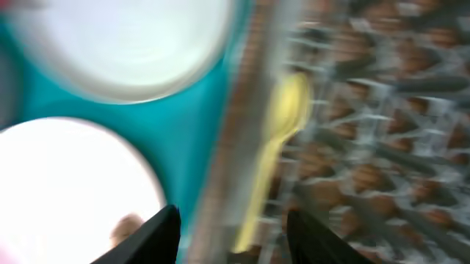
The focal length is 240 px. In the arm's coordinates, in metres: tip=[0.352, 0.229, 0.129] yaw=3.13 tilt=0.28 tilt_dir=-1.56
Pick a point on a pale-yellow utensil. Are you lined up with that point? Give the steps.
Pale-yellow utensil: at (273, 147)
Going straight down, the gripper lands at: (234, 148)
Error right in the picture ≈ 0.031 m
Error up in the picture ≈ 0.008 m
Picture right, in the arm's axes = (cos(yaw), sin(yaw)) = (cos(3.13), sin(3.13)) = (-1.000, 0.012)
Picture up, in the arm's axes = (-sin(yaw), cos(yaw)) = (-0.012, -1.000)
Move = error right × picture right + error up × picture up = 0.031 × (-1.000, 0.012) + 0.008 × (-0.012, -1.000) = (-0.031, -0.008) m
New position = tip + move = (0.352, 0.229) + (-0.031, -0.008) = (0.321, 0.221) m
Distance to move = √((-0.031)² + (-0.008)²) = 0.032 m
Lined up (within 0.02 m)? 0.032 ≥ 0.02, so no
